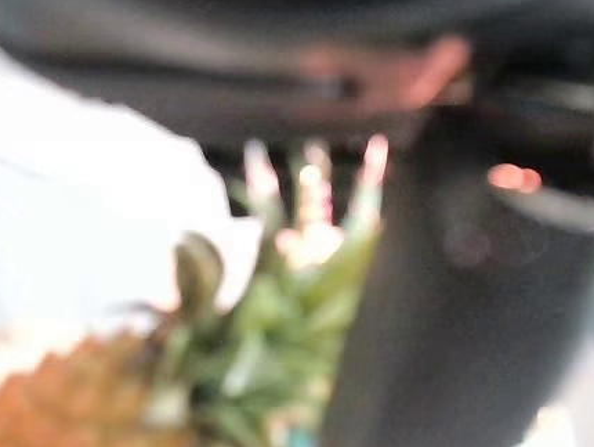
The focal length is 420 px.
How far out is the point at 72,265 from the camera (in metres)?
0.76

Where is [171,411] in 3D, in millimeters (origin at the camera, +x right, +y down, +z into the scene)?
(-48, 73, 158)

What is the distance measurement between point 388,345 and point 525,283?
0.03 metres

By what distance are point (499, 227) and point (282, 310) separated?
112mm

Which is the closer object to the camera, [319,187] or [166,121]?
[166,121]

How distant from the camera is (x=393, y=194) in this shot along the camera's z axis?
6.7 cm

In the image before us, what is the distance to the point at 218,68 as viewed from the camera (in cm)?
5.5

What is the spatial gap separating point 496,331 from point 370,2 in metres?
0.04

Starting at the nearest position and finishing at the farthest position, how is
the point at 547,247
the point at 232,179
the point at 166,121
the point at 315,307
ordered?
1. the point at 547,247
2. the point at 166,121
3. the point at 232,179
4. the point at 315,307

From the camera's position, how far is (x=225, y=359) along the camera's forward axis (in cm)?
16.0

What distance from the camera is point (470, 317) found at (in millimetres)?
58

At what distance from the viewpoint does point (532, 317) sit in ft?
0.17

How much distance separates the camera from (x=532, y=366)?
0.06 m

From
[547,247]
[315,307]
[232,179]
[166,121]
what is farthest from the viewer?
[315,307]

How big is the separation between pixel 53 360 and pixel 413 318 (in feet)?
0.54

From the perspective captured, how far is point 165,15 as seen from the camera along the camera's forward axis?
50mm

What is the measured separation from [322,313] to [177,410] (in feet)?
0.23

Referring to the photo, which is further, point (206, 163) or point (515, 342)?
point (206, 163)

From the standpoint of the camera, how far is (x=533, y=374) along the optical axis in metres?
0.06

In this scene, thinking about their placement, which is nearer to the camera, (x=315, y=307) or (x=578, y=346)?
(x=578, y=346)

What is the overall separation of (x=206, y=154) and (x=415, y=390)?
0.06 m

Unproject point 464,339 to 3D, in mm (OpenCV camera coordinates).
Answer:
(25, 17, 60)

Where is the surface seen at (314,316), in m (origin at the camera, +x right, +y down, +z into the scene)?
(0.006, 0.035, 0.153)
